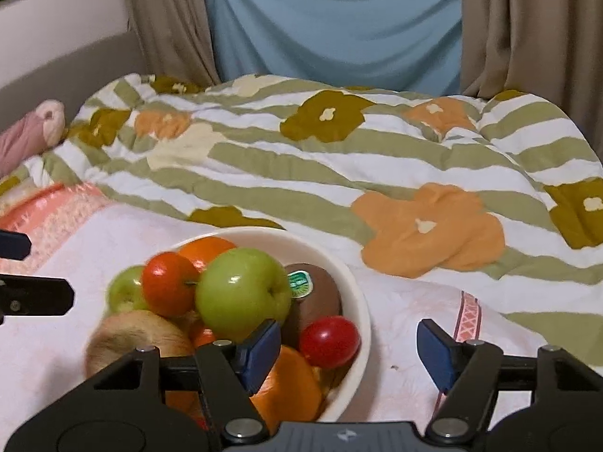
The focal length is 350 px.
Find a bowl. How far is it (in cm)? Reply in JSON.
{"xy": [287, 248], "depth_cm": 27.1}
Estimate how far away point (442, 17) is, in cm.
109.2
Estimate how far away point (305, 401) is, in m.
0.16
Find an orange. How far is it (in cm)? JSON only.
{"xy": [200, 252], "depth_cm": 23.1}
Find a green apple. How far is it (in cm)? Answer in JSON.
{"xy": [242, 290], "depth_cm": 17.3}
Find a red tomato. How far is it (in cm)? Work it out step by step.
Location: (328, 343)
Opposite edges: (304, 356), (356, 327)
Size in pixels = sqrt((356 - 304)**2 + (356 - 327)**2) = 60 px
Physical size ~ 3.3 cm
Depth = focal length * physical size / size in pixels = 350 * 3.3 / 60 = 19.2 cm
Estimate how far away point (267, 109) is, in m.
1.00
